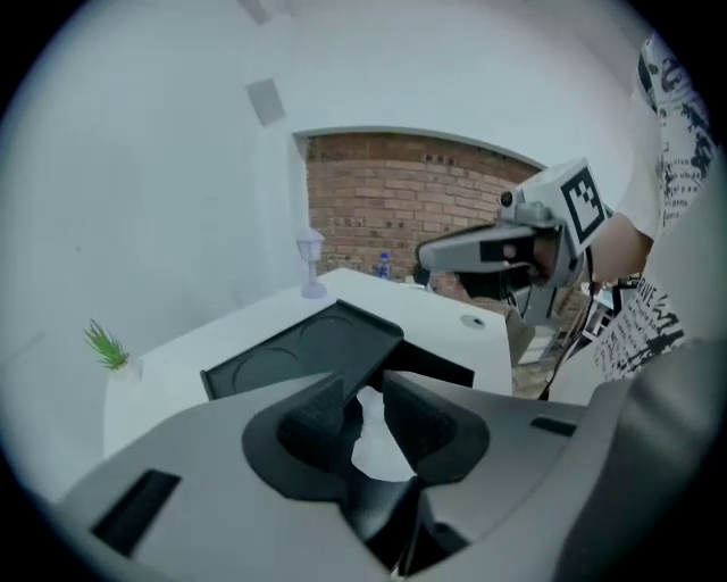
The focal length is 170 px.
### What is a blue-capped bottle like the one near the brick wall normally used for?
Holding a drink

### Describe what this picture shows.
A gripper's wide-angle view of a white table with a black tray, a small potted plant and a pale lantern, with a person holding another gripper on the right and a brick wall behind.

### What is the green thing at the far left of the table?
A small potted plant

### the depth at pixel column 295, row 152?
Looks like 89.0 cm.

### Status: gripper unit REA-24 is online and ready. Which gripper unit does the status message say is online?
REA-24

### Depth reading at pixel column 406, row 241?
122.3 cm, roughly.

